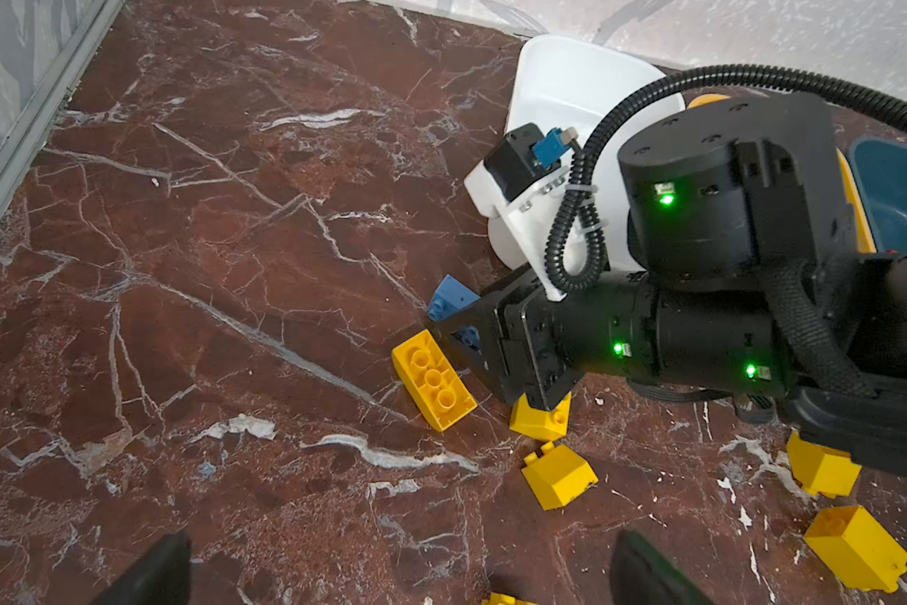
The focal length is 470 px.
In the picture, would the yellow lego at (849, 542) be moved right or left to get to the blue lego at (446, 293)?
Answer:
Left
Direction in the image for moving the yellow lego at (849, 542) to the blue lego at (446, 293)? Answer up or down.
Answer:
Up
